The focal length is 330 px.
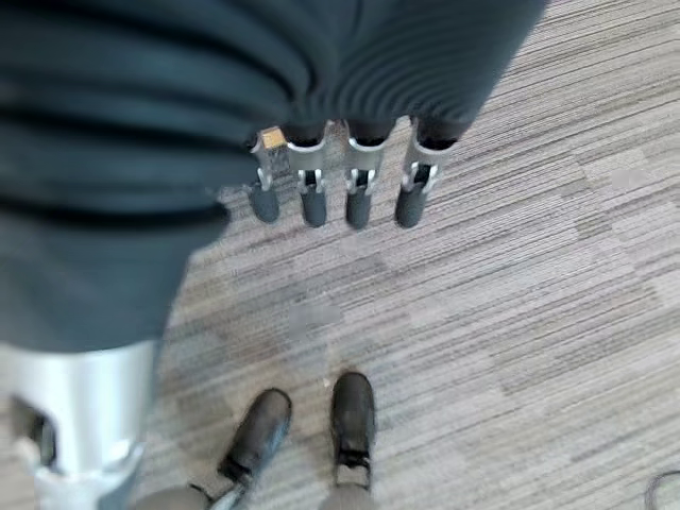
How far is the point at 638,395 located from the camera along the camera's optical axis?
22.87 inches

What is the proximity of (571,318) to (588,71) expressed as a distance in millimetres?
494

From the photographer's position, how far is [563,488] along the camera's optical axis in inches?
22.27

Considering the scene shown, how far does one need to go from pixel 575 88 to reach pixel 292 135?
79.5 cm

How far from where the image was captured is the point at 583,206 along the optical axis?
0.63 meters

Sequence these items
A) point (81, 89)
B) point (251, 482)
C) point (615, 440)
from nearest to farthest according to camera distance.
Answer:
point (81, 89)
point (251, 482)
point (615, 440)

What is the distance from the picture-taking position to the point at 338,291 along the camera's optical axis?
24.13 inches

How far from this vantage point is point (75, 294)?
0.06 metres

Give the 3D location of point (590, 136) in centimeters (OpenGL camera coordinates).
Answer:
(51.2, 25.9, -64.5)

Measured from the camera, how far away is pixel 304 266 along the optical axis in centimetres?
61.9

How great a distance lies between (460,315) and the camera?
60.4 centimetres

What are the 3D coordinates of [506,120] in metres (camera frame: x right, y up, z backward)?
(0.353, 0.292, -0.653)

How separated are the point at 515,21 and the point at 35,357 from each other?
0.378ft

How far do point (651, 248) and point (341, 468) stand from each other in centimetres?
67.6

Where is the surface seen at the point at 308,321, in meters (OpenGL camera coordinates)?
(-0.028, -0.091, -0.606)

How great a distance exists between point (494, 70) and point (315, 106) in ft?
0.13

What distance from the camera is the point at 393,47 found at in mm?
66

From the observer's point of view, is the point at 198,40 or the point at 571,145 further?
the point at 571,145

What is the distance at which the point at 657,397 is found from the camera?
1.901ft

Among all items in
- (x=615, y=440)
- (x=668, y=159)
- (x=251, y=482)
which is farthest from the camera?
(x=668, y=159)

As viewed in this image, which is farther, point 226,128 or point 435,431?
point 435,431

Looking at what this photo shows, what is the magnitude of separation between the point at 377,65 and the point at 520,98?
0.76 meters

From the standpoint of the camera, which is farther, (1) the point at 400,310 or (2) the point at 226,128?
(1) the point at 400,310
